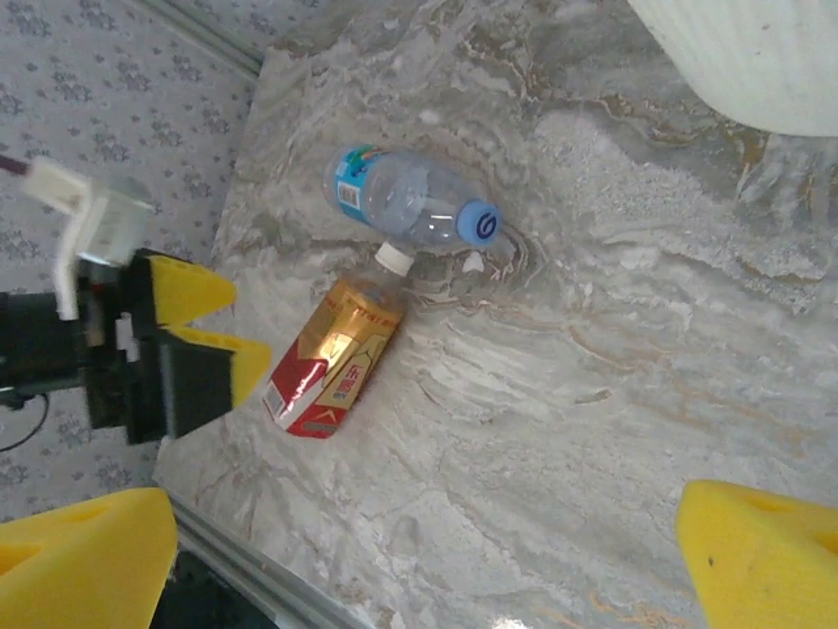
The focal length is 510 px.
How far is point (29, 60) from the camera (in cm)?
66.6
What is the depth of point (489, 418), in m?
0.366
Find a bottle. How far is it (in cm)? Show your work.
Pixel: (316, 383)
Edge pixels: (287, 430), (397, 249)
Apparent span = √((397 - 287)² + (430 - 249)²) = 212 px
Physical span ≈ 17.8 cm
Depth = focal length · physical span / apparent span = 510 · 17.8 / 212 = 42.8 cm
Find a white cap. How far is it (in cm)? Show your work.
Pixel: (390, 258)
Edge pixels: (379, 251), (408, 268)
Apparent span = √((408 - 379)² + (268 - 251)²) = 34 px
Physical span ≈ 2.8 cm
Depth = focal length · physical span / apparent span = 510 · 2.8 / 34 = 42.0 cm
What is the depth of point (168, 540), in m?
0.092
